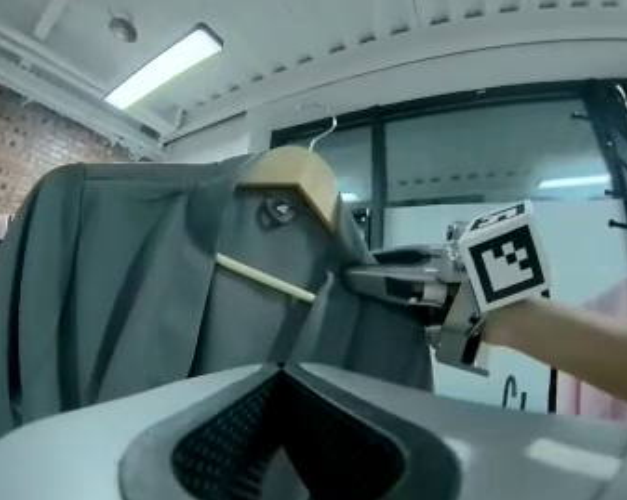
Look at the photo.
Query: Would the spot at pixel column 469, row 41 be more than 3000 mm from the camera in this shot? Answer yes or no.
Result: No.
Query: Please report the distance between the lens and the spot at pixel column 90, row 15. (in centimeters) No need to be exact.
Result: 127 cm.
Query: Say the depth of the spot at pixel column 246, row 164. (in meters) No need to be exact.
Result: 0.25 m.
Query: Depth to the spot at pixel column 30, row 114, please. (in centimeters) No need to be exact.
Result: 154 cm.
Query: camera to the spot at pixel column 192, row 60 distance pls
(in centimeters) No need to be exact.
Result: 139 cm.
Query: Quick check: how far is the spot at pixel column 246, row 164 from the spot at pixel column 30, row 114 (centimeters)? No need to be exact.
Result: 285 cm.
